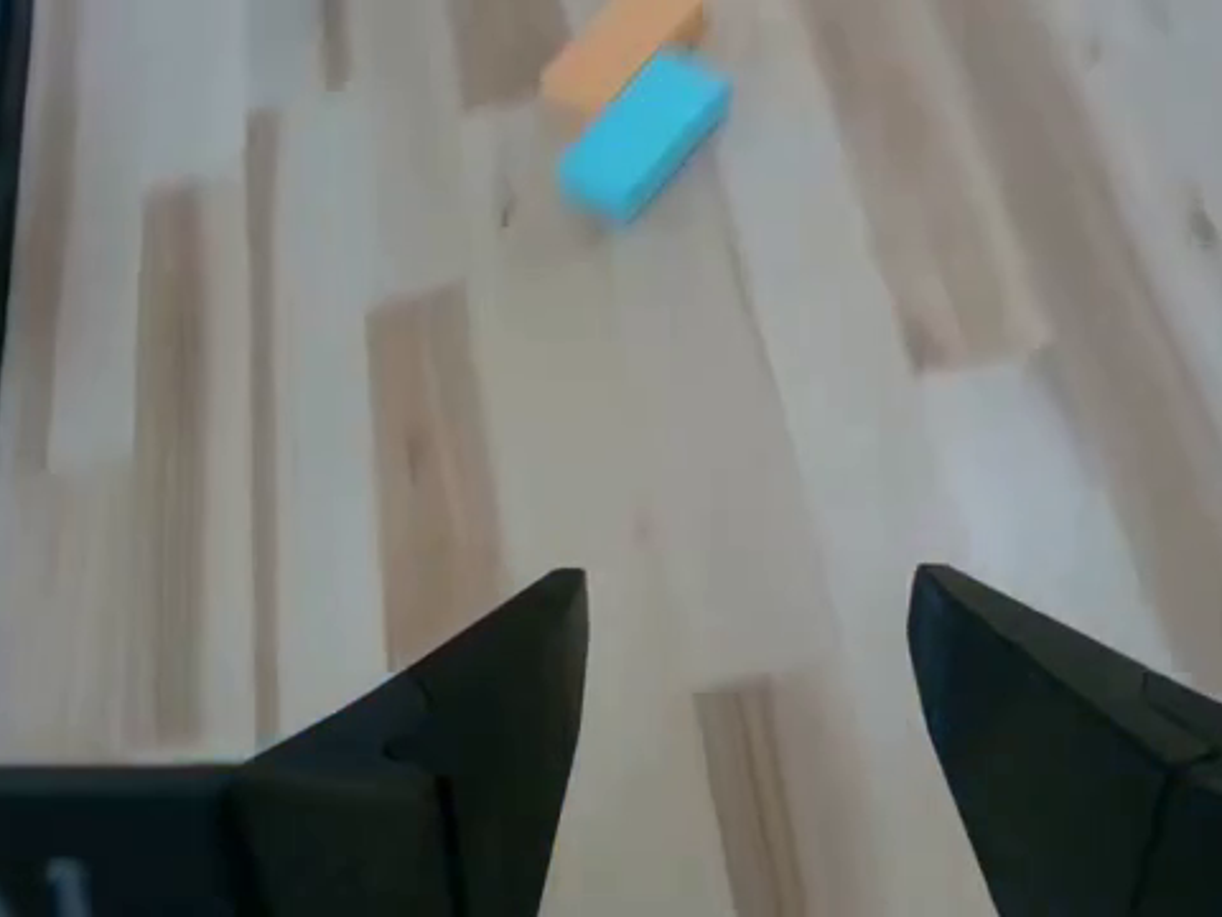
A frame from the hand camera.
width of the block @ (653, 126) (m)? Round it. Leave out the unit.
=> 0.03
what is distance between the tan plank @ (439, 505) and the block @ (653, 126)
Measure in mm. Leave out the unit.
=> 149
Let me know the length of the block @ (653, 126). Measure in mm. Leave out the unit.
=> 67
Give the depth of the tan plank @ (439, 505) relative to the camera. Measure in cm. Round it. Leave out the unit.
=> 27
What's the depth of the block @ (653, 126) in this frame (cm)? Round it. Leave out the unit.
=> 29
